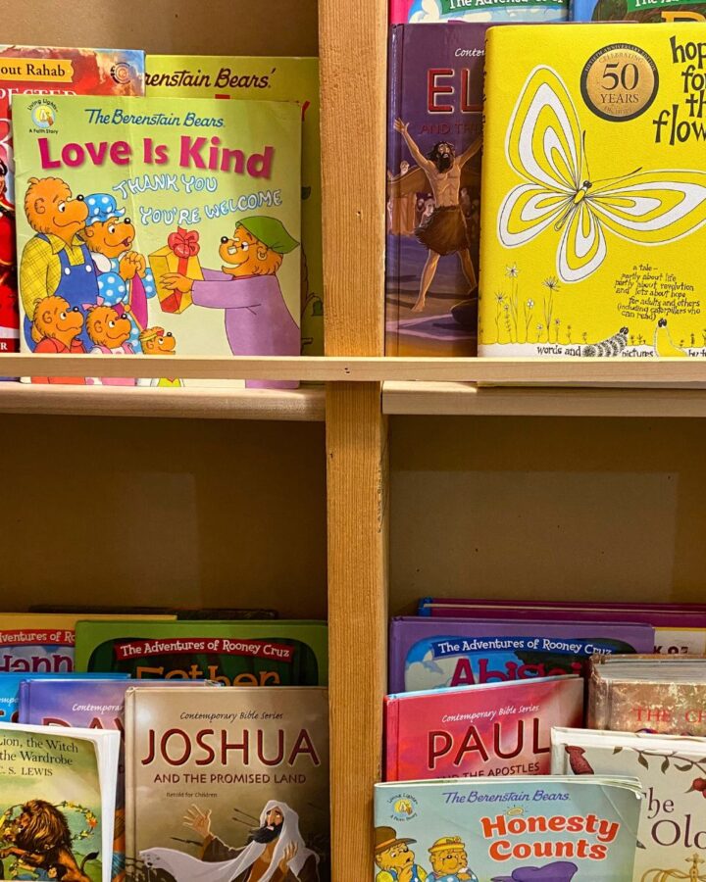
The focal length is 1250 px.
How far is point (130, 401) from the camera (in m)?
0.875
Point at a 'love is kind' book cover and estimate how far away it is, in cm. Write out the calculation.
Position in the image: (158, 228)
Endpoints: (17, 197), (299, 260)
Span in pixels = √((299 - 17)² + (260 - 197)²) = 289 px
Actual span ≈ 21.0 cm
Distance = focal length × actual span / span in pixels = 1250 × 21.0 / 289 = 90.8 cm
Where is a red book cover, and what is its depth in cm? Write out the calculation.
Position in the image: (478, 728)
Endpoints: (385, 748), (581, 709)
Span in pixels = √((581 - 385)² + (748 - 709)²) = 200 px
Actual span ≈ 15.0 cm
Distance = focal length × actual span / span in pixels = 1250 × 15.0 / 200 = 93.8 cm
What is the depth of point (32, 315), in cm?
90.9
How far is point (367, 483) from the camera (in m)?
0.849
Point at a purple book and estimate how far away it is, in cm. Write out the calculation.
Position in the image: (432, 190)
Endpoints: (429, 355), (438, 25)
Span in pixels = √((438 - 429)² + (355 - 25)²) = 330 px
Actual span ≈ 23.1 cm
Distance = focal length × actual span / span in pixels = 1250 × 23.1 / 330 = 87.5 cm
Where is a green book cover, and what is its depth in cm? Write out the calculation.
Position in the image: (275, 90)
Endpoints: (225, 58), (322, 352)
Span in pixels = √((322 - 225)² + (352 - 58)²) = 310 px
Actual span ≈ 23.0 cm
Distance = focal length × actual span / span in pixels = 1250 × 23.0 / 310 = 92.7 cm
